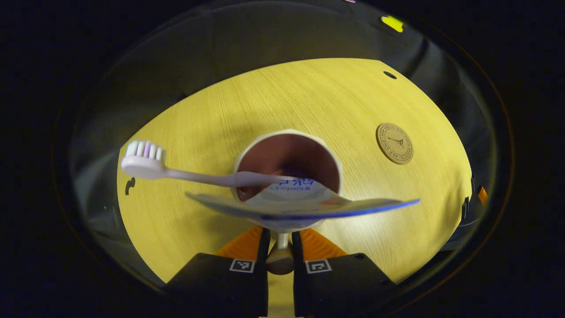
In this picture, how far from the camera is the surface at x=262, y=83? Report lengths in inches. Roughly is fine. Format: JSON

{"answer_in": 11}

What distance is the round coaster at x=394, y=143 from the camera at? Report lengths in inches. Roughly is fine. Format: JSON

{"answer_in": 8}

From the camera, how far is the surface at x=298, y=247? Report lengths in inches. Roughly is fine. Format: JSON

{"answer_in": 4}

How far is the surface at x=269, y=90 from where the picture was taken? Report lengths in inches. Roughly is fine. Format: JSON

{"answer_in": 10}

